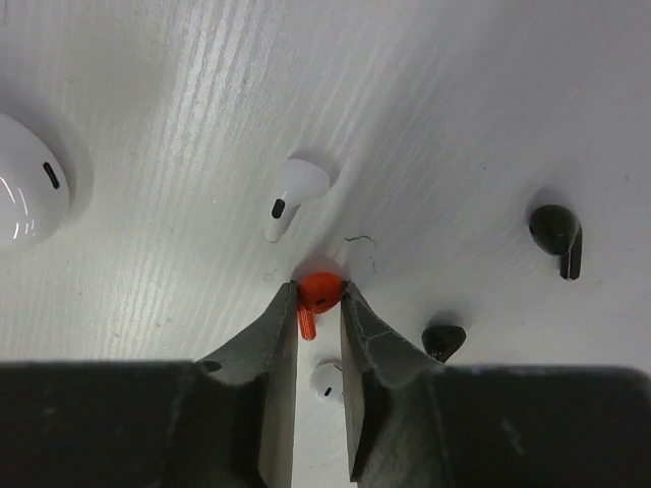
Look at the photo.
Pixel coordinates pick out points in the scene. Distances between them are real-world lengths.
What is the distance between the point at (11,242) and the point at (463,206), measured point to point? Tell me briefly.
Answer:
~148 mm
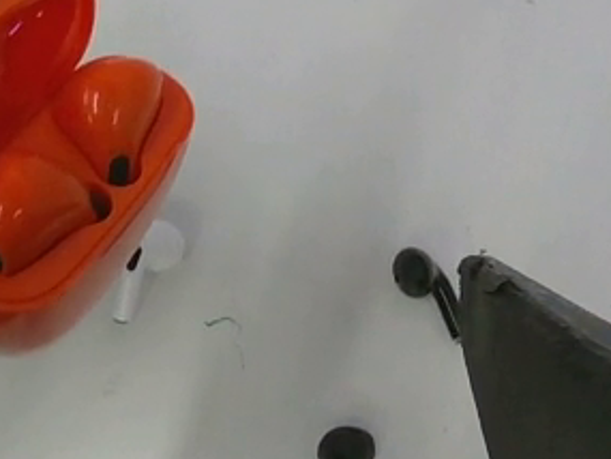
What is the distance between the point at (191,39) and the point at (311,237), measured point to point? Tell me briefly.
Answer:
~80 mm
